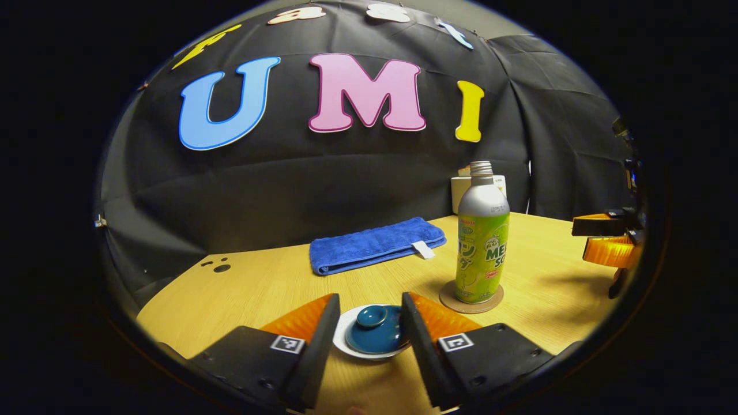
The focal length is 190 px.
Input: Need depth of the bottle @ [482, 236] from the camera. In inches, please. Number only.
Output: 6.5
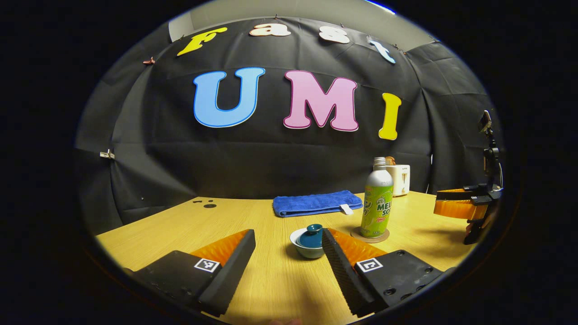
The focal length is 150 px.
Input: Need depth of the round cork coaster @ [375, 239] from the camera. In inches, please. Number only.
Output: 9.0
